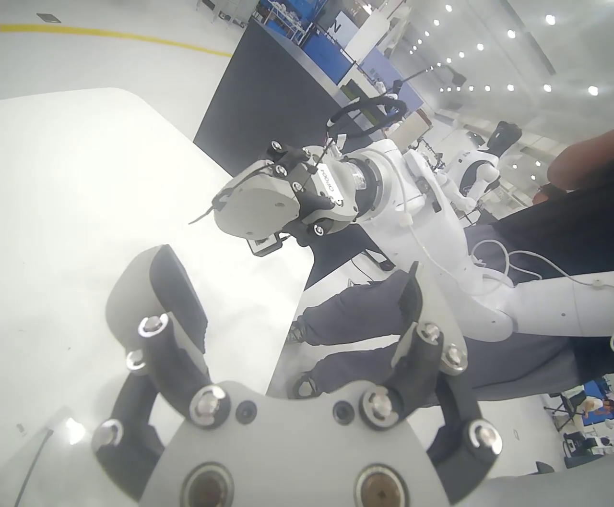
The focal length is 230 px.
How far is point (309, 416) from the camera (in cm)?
6.0
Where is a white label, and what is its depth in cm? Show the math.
Location: (324, 173)
Edges: (319, 164), (338, 200)
Size in the image = √((338 − 319)² + (200 − 164)²) = 41 px
Real size ≈ 3.5 cm
Distance = focal length × real size / size in the image = 230 × 3.5 / 41 = 19.6 cm
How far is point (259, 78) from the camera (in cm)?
65.0
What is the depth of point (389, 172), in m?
0.239
